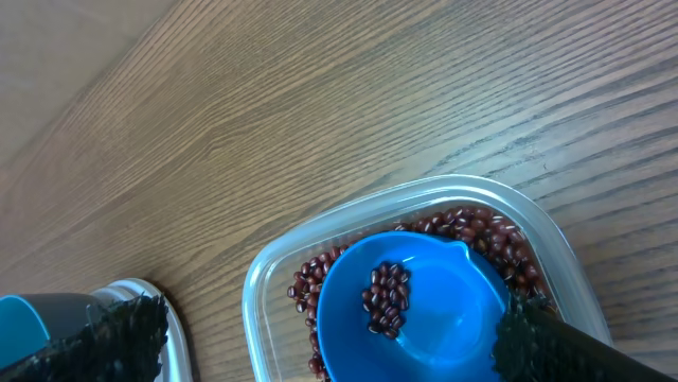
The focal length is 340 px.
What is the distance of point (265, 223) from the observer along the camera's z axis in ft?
0.917

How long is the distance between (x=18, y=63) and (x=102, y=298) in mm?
286

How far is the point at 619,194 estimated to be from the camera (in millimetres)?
168

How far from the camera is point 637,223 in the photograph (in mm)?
164

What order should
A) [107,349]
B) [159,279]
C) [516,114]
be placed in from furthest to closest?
1. [159,279]
2. [516,114]
3. [107,349]

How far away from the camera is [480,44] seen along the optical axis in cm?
20.4

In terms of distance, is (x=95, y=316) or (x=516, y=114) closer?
(x=516, y=114)

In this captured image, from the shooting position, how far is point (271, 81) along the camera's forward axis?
283mm

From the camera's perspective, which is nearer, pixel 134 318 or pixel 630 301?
pixel 134 318

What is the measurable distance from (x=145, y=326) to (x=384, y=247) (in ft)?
0.375

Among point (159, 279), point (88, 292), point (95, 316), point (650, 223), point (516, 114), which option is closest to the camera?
point (650, 223)

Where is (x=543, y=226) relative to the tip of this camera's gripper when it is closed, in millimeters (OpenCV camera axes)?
(74, -22, 27)

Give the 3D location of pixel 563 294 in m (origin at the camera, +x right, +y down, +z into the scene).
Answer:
(0.080, 0.037, 0.120)

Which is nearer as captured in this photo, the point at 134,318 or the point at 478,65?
the point at 134,318

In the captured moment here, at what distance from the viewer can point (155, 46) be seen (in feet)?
1.203

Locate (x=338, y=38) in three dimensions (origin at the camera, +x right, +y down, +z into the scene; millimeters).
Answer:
(2, -111, 254)

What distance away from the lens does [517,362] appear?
87 millimetres

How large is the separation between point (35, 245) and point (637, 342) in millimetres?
663

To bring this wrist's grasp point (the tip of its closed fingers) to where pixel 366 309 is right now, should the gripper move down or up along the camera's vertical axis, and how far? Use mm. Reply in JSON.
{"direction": "down", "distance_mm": 31}

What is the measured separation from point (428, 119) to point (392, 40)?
0.062 metres

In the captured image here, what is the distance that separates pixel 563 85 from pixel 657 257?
95 millimetres

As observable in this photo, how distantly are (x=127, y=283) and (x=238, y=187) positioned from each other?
0.512ft

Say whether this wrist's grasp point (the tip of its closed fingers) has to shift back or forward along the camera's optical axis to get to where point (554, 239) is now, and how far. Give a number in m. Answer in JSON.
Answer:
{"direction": "forward", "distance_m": 0.026}

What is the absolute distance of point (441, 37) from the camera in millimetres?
216

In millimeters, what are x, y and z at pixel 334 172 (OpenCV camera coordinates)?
(-1, -12, 250)

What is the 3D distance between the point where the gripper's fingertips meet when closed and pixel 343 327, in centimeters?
9.2

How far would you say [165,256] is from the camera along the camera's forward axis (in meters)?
0.341
